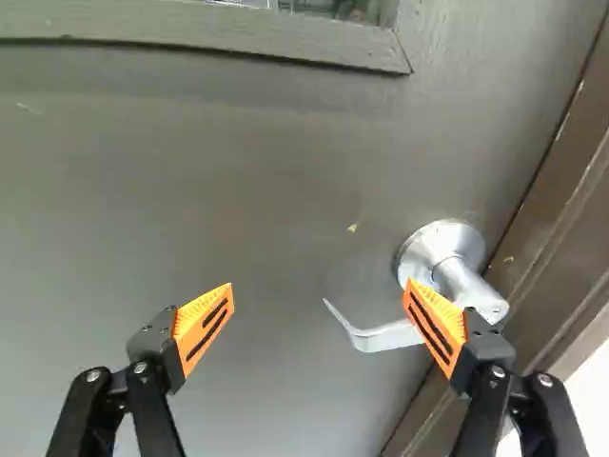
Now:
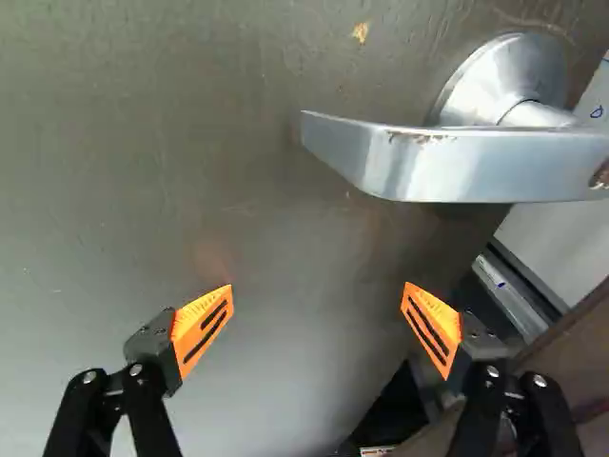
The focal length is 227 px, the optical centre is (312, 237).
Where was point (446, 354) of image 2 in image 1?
on the gripper
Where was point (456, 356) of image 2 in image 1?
on the gripper
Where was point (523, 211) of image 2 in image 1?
hidden
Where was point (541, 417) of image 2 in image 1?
on the gripper
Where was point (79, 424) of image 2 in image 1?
on the gripper
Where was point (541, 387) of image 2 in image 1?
on the gripper
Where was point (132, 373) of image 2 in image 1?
on the gripper
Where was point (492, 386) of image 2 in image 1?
on the gripper
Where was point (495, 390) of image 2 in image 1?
on the gripper
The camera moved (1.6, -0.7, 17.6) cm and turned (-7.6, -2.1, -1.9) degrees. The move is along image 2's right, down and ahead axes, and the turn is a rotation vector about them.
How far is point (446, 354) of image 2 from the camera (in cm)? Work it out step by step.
In image 1: it moves with the camera, so can't triangulate
Estimated depth ≈ 12.4 cm
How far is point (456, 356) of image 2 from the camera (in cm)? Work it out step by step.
In image 1: it moves with the camera, so can't triangulate
Estimated depth ≈ 11.6 cm
